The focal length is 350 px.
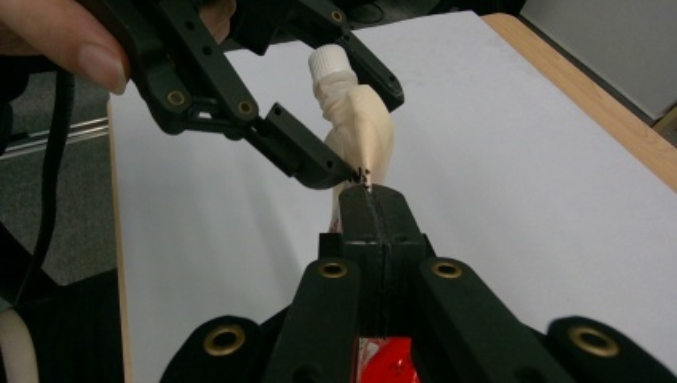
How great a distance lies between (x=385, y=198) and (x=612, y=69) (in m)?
1.577

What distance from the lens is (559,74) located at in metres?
0.467

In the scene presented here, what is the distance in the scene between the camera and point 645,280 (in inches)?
11.23

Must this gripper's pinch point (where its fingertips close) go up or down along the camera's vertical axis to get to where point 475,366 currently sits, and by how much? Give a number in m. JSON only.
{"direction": "down", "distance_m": 0.018}

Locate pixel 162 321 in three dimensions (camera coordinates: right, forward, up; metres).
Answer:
(-0.128, 0.250, -0.095)

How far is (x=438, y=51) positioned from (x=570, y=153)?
0.206m

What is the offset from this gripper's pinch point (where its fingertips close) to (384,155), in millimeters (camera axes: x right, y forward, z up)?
(8, 15, 20)

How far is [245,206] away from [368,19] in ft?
4.620

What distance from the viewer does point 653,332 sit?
0.856 feet

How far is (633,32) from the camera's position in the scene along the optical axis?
1162 millimetres

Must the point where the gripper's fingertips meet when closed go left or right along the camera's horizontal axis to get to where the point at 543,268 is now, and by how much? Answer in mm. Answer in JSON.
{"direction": "right", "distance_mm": 163}

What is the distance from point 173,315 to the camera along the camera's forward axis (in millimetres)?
254

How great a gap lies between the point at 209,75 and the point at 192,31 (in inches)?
0.69

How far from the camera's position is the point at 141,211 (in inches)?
11.87

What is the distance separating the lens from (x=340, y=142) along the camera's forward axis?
127 mm

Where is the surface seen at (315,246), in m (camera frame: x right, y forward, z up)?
(-0.019, 0.290, -0.046)

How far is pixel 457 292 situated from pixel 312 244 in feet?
0.764

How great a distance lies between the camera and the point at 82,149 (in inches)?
45.60

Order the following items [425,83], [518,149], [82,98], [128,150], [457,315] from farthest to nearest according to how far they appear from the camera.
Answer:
1. [82,98]
2. [425,83]
3. [518,149]
4. [128,150]
5. [457,315]

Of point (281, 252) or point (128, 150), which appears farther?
point (128, 150)

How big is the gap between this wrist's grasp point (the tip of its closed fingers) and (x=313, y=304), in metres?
0.055

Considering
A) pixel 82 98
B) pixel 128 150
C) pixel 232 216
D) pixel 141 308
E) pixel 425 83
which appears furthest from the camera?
pixel 82 98

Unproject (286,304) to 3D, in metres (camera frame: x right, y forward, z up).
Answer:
(-0.039, 0.262, -0.085)

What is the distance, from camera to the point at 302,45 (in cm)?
45.3

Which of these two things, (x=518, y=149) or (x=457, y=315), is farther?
(x=518, y=149)

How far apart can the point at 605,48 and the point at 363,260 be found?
1.610m

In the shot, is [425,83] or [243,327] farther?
[425,83]
